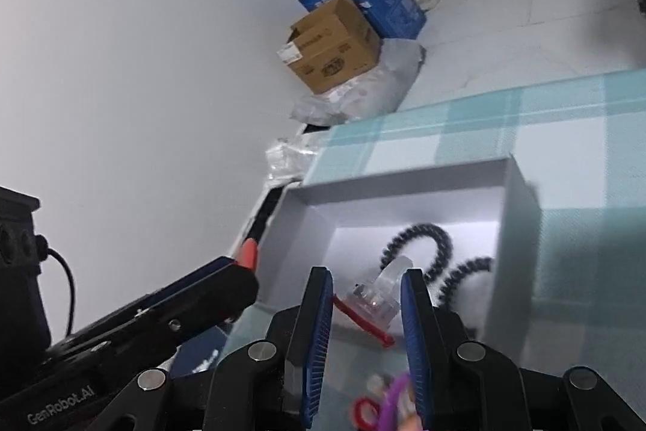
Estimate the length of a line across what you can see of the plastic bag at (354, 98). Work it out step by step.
Real size: about 43.7 cm
Opposite edges: (318, 125), (423, 51)
Apparent size = sqrt((423 - 318)^2 + (125 - 51)^2) = 128 px
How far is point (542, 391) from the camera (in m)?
0.067
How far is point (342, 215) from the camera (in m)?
0.300
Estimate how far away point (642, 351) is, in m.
0.130
